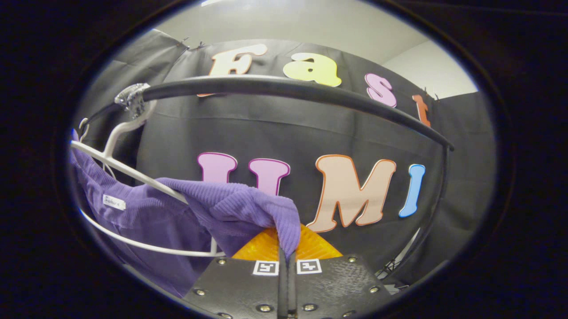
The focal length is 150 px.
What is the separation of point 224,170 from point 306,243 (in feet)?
1.256

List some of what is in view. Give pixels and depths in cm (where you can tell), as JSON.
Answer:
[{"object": "purple garment", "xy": [222, 208], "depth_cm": 11.5}, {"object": "white hanger", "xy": [133, 170]}, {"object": "rail", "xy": [284, 88], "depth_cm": 8.1}]

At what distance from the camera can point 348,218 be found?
41.8 centimetres

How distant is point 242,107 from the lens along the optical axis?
420mm

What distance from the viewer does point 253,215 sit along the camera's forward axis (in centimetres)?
11.6

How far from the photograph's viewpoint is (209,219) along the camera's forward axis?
0.127 m

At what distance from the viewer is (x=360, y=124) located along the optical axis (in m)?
0.442

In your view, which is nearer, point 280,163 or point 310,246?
point 310,246

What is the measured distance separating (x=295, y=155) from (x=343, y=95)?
0.329 m

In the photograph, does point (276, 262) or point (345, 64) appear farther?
point (345, 64)

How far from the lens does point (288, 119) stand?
0.419 metres

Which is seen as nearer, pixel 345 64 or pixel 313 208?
pixel 313 208

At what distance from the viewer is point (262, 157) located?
0.413 metres

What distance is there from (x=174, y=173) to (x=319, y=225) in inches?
20.77

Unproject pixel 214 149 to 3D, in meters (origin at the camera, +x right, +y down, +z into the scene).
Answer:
(-0.227, -0.049, 0.413)

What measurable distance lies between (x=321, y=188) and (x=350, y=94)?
14.16 inches

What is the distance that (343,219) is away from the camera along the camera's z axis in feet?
1.370

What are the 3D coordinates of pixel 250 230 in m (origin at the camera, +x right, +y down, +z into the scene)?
(-0.037, 0.082, 0.133)
